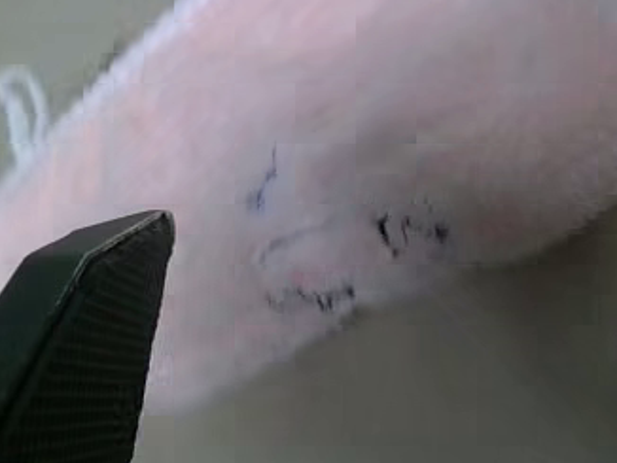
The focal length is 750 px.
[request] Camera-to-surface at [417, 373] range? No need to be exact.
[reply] 12 cm
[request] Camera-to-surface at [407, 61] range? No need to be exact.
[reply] 13 cm
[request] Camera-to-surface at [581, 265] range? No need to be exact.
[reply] 11 cm
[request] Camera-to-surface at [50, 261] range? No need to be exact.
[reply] 8 cm
